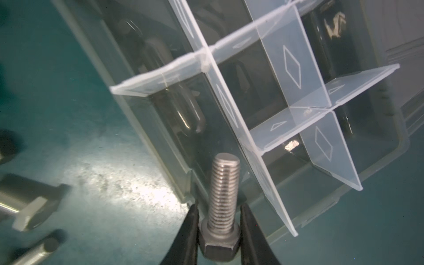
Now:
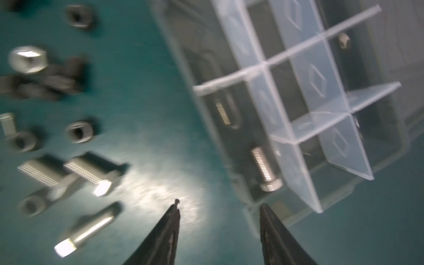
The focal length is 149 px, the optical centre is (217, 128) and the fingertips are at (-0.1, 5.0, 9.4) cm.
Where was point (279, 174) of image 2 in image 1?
[255, 181]
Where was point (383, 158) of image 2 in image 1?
[378, 159]
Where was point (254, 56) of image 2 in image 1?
[198, 39]
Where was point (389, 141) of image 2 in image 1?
[385, 137]
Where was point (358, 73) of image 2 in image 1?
[347, 53]
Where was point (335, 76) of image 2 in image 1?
[312, 60]
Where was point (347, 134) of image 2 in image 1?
[330, 134]
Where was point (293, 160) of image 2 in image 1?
[261, 172]
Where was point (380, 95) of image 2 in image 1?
[371, 84]
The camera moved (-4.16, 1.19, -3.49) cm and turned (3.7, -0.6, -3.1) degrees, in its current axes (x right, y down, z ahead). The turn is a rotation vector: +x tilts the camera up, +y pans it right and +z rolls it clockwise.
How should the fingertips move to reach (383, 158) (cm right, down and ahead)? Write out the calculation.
Same point in image 1: (378, 159)
Lens distortion: small
With the camera's turn undone = (378, 159) rotated by (-3.7, 0.6, 3.1) degrees = (382, 179)
Parallax in y = 179 - 158 = 21 px
Pixels from centre = 179 - 128 = 51 px
Depth = (focal length · move down - pixels from centre · move ahead) / parallax = (149 · 1.19 - 51 · (-3.49)) / 21 = (177.31 - (-177.99)) / 21 = 355.3 / 21 = 16.9 cm
Right of the camera ≈ 19.0 cm
Down from the camera ≈ 3.3 cm
From the fingertips = (right, down, depth) - fingertips = (19.0, 3.3, 16.9) - (-0.1, 5.0, 9.4) = (19.1, -1.7, 7.5) cm
Is that point where the fingertips would close? no
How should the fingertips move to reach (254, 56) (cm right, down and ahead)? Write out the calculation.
Same point in image 1: (198, 39)
Lens distortion: small
With the camera's turn undone = (198, 39) rotated by (-3.7, 0.6, 3.1) degrees = (205, 51)
Parallax in x = 205 - 254 = -49 px
Pixels from centre = 205 - 217 = -12 px
Depth = (focal length · move right - pixels from centre · move ahead) / parallax = (149 · (-4.16) - (-12) · (-3.49)) / (-49) = (-619.84 - 41.88) / (-49) = -661.72 / (-49) = 13.5 cm
Right of the camera ≈ 3.4 cm
Down from the camera ≈ -6.1 cm
From the fingertips = (right, down, depth) - fingertips = (3.4, -6.1, 13.5) - (-0.1, 5.0, 9.4) = (3.5, -11.1, 4.1) cm
Is that point where the fingertips would close? no
